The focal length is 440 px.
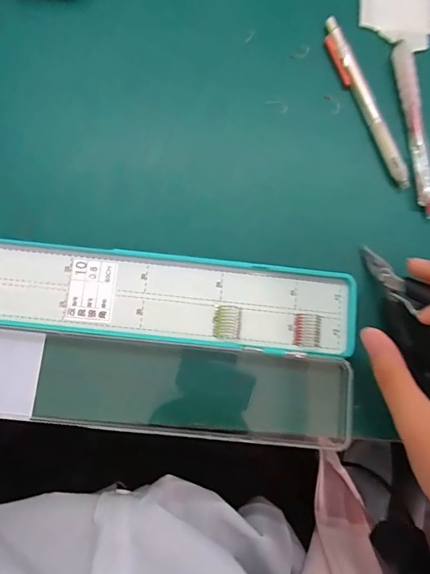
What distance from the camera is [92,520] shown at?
0.294 metres

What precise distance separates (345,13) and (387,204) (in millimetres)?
155

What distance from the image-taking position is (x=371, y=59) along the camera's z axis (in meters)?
0.334

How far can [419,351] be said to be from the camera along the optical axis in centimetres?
27.0

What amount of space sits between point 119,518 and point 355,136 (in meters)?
0.315

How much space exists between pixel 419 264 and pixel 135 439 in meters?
0.275

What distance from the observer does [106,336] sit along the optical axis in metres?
0.276

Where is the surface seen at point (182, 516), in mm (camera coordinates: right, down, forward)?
(-24, 167, 318)

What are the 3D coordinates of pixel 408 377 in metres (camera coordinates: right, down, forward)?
(0.110, 0.051, 0.248)

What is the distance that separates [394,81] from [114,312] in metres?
0.267

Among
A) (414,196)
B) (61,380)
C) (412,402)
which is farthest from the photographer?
(414,196)

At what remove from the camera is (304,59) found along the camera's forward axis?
0.333m

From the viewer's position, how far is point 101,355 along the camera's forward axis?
27.6 cm

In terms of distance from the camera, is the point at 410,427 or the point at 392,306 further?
the point at 392,306

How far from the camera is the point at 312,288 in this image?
29.3 centimetres

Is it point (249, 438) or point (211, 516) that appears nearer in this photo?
point (249, 438)

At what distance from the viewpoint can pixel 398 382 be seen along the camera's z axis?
248 mm

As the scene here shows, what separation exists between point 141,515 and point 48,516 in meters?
0.065

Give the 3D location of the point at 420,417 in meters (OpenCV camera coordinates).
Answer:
(0.114, 0.072, 0.241)

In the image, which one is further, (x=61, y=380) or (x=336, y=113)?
(x=336, y=113)

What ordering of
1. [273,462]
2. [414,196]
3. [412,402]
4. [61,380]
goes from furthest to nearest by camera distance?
[273,462] → [414,196] → [61,380] → [412,402]

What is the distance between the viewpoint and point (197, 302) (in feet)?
0.943

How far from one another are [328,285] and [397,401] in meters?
0.084
